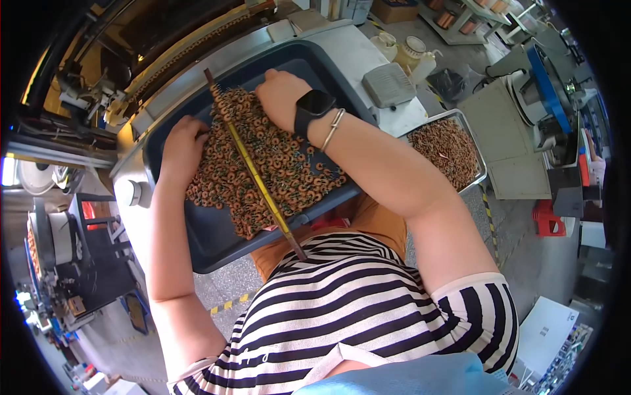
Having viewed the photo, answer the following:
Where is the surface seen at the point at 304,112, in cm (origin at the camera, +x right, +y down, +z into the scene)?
(-0.9, -10.9, 22.5)

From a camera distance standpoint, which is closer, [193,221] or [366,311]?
[366,311]

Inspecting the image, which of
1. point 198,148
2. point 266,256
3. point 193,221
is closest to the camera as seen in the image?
point 198,148

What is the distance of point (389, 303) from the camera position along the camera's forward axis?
170mm

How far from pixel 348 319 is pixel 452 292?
10.9 centimetres

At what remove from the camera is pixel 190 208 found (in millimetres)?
317

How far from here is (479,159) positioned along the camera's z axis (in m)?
0.576

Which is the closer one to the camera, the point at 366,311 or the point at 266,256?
the point at 366,311

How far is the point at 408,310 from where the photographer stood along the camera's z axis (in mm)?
157

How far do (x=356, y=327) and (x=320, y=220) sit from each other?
835mm

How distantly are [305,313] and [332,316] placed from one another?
0.029m

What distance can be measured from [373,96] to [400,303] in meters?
0.321

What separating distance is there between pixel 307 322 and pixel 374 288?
0.078 meters

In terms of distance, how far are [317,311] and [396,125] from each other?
12.51 inches

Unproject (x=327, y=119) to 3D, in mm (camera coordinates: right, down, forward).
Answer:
(18, -100, 226)

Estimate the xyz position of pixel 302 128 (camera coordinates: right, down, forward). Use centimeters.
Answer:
(-1.2, -9.4, 23.9)

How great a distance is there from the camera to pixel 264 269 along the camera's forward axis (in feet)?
1.682

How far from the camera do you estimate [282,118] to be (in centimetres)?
24.0

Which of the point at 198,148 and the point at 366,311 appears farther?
the point at 198,148

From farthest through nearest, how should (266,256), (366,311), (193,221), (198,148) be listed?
1. (266,256)
2. (193,221)
3. (198,148)
4. (366,311)

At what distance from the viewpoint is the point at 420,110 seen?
32.3cm

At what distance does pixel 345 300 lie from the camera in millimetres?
188

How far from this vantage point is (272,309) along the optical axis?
0.638 feet
